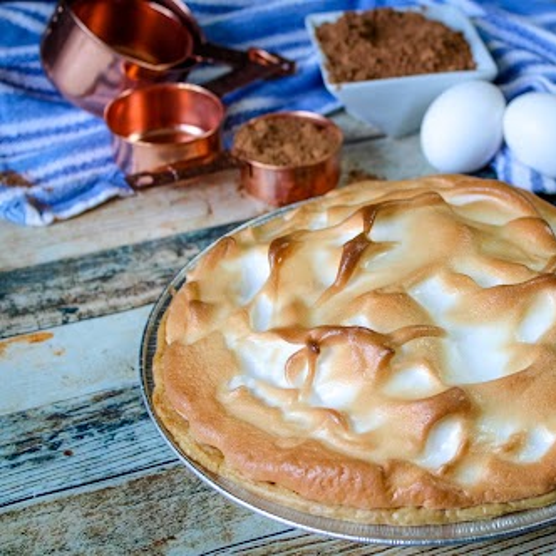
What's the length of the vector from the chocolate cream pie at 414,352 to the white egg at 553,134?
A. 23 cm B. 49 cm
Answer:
A.
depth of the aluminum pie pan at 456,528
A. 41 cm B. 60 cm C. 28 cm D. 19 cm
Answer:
B.
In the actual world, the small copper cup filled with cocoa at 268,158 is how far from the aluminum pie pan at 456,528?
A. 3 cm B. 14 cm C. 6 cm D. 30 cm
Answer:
D.
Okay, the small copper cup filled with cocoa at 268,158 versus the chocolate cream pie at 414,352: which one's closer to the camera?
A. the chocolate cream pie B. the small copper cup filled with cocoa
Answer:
A.
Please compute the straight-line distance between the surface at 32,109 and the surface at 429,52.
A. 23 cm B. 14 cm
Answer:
A.
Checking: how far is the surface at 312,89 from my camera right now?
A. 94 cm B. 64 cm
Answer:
A.
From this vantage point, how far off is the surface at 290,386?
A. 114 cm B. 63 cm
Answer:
B.
